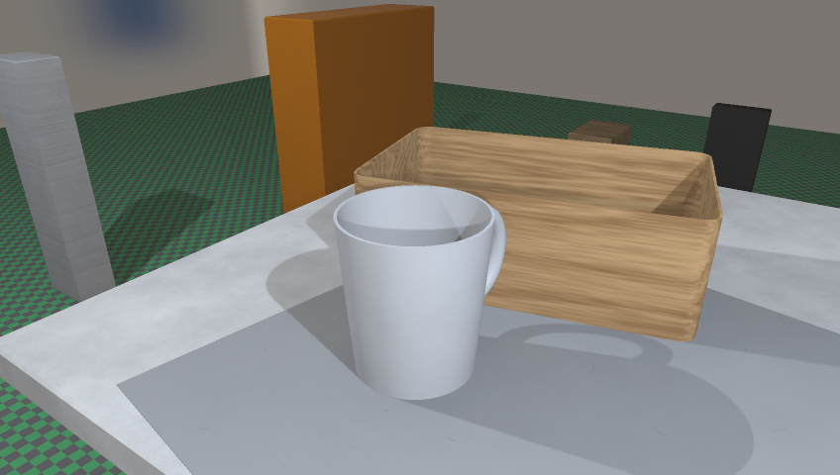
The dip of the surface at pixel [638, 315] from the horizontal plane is 90 degrees.
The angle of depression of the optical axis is 25 degrees.
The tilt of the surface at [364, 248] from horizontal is 86 degrees.
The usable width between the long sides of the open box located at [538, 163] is 14.7 cm.
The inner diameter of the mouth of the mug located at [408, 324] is 8.7 cm.
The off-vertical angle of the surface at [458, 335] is 4 degrees.
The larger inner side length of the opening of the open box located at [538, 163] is 24.7 cm.
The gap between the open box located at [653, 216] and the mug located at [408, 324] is 0.4 cm.
